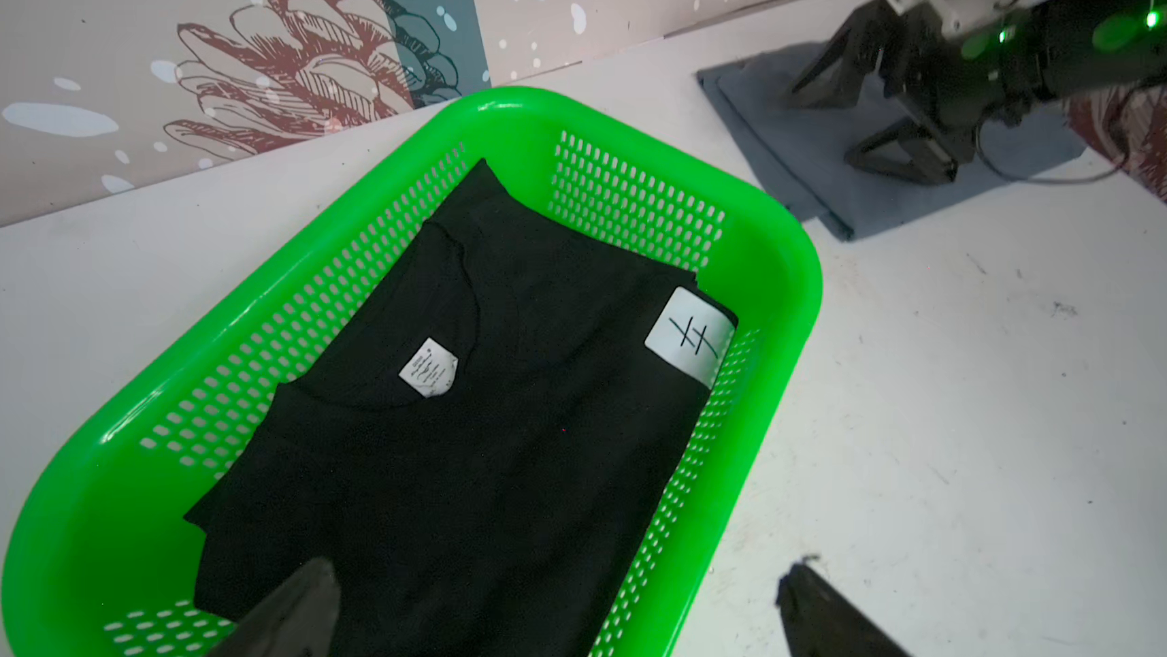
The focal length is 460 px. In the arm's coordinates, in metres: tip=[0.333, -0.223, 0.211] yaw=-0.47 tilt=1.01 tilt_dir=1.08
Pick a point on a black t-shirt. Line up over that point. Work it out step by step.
Black t-shirt: pixel (483, 453)
Spot straight below the gripper: (553, 601)
Offset right in the picture ≈ -0.042 m
Offset up in the picture ≈ 0.072 m
Picture right, in the arm's axes = (cos(yaw), sin(yaw)) = (cos(-0.47), sin(-0.47)) = (0.892, -0.453)
Picture up, in the arm's axes = (-sin(yaw), cos(yaw)) = (0.453, 0.892)
Move = offset right × picture right + offset up × picture up = -0.042 × (0.892, -0.453) + 0.072 × (0.453, 0.892) = (-0.005, 0.083) m
New position = tip + move = (0.333, -0.223) + (-0.005, 0.083) = (0.328, -0.140) m
Distance to move = √((-0.005)² + 0.083²) = 0.083 m
Lined up before the move (within 0.02 m)? 0.083 ≥ 0.02, so no
